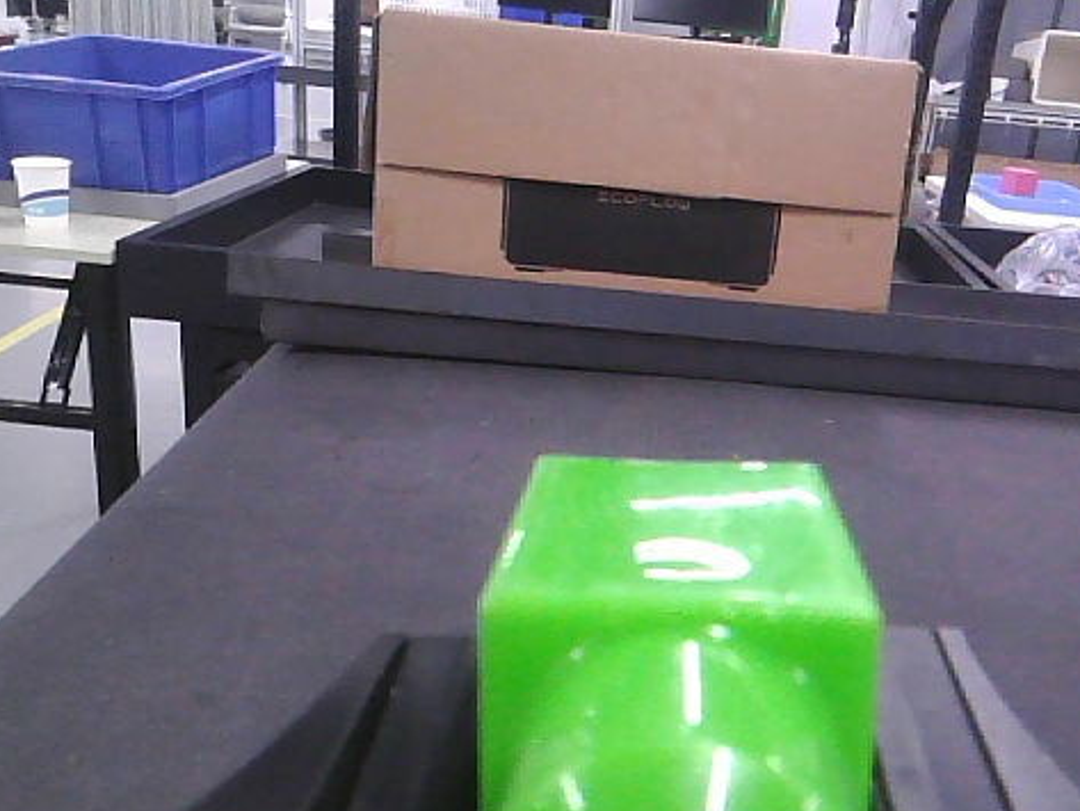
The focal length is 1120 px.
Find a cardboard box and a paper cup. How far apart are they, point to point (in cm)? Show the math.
Cardboard box: pixel (642, 163), depth ~ 95.7 cm
Paper cup: pixel (44, 188), depth ~ 139.5 cm
Offset in the image plane ~ 74.0 cm
Depth offset = 139.5 - 95.7 = 43.8 cm
Distance = sqrt(offset in the image plane**2 + depth offset**2) = sqrt(74.0**2 + 43.8**2) = 86.0 cm
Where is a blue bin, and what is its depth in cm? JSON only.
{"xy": [106, 106], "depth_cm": 144.9}
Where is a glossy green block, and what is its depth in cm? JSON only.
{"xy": [681, 576], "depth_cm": 9.2}
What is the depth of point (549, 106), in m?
0.942
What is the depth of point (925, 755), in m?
0.094
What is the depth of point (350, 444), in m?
0.812
